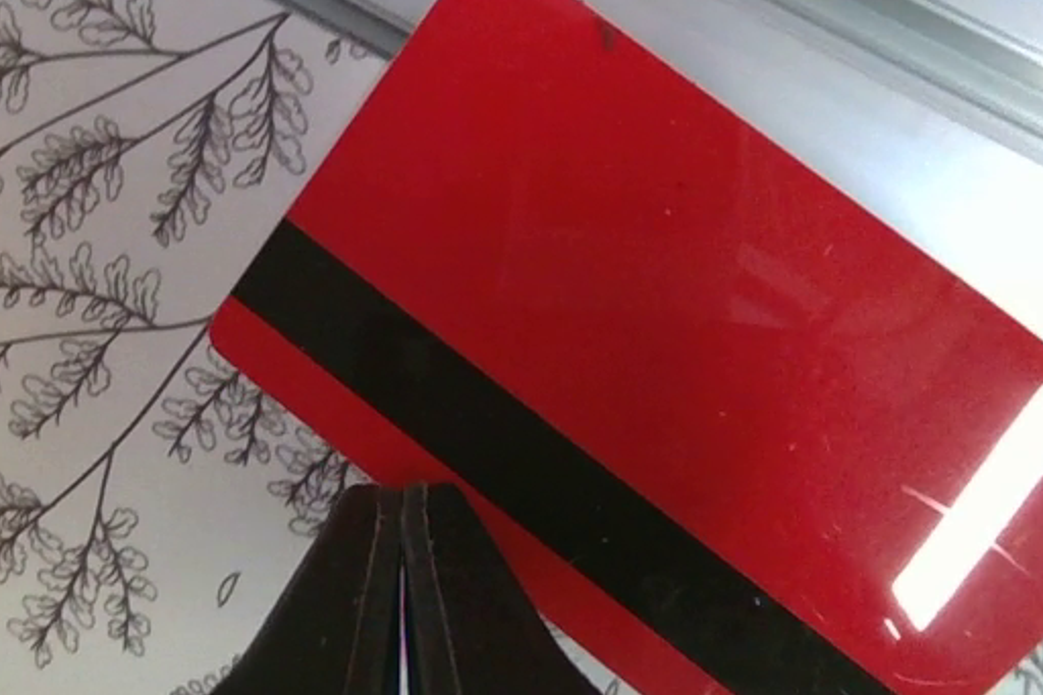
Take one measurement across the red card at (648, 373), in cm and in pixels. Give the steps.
True size ≈ 8.4 cm
Edge pixels: (337, 146), (1025, 648)
Apparent size = sqrt((1025 - 337)^2 + (648 - 146)^2) = 852 px
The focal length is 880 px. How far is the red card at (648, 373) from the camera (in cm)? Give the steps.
Depth = focal length * true size / apparent size = 880 * 8.4 / 852 = 8.7 cm
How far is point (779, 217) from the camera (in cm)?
8.4
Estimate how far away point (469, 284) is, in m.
0.089
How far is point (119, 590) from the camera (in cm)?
10.5
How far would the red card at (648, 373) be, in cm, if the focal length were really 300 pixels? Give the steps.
Depth = focal length * true size / apparent size = 300 * 8.4 / 852 = 3.0 cm
